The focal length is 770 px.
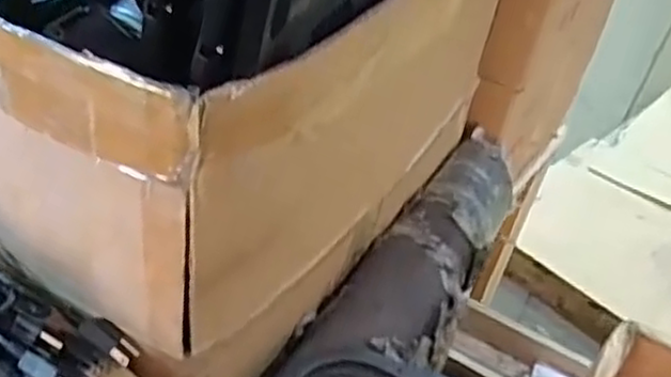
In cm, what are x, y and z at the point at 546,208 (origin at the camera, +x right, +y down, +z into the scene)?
(51.1, 5.2, 203.1)

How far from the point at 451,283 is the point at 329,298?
0.130m

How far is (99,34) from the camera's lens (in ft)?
1.700

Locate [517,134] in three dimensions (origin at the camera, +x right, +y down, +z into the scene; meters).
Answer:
(0.235, -0.072, 1.080)

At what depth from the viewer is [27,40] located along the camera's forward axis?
47.7 cm

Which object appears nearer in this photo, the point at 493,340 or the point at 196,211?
the point at 196,211

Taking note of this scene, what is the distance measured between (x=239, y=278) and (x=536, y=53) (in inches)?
20.62

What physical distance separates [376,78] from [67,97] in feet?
0.790

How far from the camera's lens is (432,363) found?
0.781m

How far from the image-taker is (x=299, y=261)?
68.6cm

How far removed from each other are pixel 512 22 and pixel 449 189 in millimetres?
200

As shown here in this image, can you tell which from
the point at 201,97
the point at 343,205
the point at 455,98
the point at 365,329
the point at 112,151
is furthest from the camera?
the point at 455,98

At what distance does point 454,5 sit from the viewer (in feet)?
2.307

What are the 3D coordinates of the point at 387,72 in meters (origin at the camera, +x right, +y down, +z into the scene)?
(0.039, -0.092, 0.630)

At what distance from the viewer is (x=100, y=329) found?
621mm

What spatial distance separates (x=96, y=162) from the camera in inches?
20.45

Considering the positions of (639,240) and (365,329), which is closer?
(365,329)

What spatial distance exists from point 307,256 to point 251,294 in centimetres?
7.6

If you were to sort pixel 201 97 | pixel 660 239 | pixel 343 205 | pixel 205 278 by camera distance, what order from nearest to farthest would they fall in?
pixel 201 97 → pixel 205 278 → pixel 343 205 → pixel 660 239

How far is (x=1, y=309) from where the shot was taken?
1.864 ft

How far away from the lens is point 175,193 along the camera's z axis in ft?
1.649

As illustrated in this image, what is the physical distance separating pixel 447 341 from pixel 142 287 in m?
0.350

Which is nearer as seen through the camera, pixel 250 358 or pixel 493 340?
pixel 250 358
